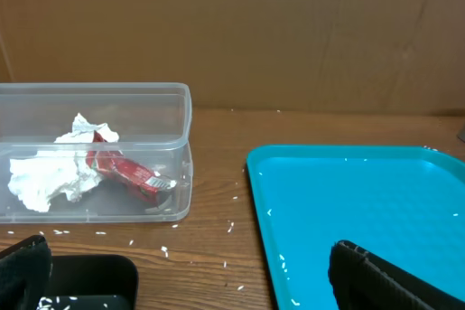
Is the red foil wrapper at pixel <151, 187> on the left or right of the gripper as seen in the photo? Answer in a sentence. To center on the red foil wrapper at pixel <151, 187>, the arm must translate left.
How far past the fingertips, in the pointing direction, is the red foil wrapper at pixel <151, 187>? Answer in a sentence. Counting only the direction the gripper points, the red foil wrapper at pixel <151, 187> is ahead of the jaw tips by 0.194 m.
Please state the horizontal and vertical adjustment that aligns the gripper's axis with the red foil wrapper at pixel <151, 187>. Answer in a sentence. In gripper coordinates, pointing the fingers straight at the red foil wrapper at pixel <151, 187> calls for a shift of 0.043 m to the left and 0.104 m down.
